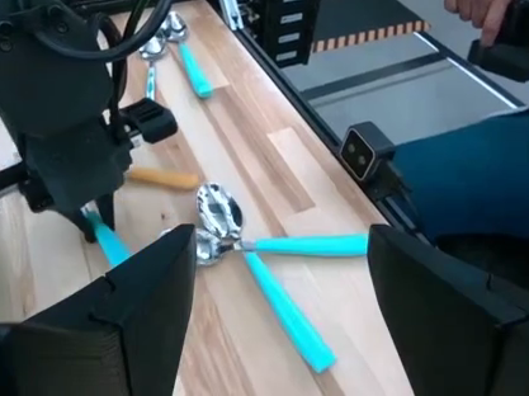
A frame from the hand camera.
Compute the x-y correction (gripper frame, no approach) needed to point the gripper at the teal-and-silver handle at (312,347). right by 40 millimetres, then down by 176 millimetres
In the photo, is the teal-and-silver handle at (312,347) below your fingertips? yes
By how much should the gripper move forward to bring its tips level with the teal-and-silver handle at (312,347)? 151 millimetres
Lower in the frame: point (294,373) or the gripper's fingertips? point (294,373)
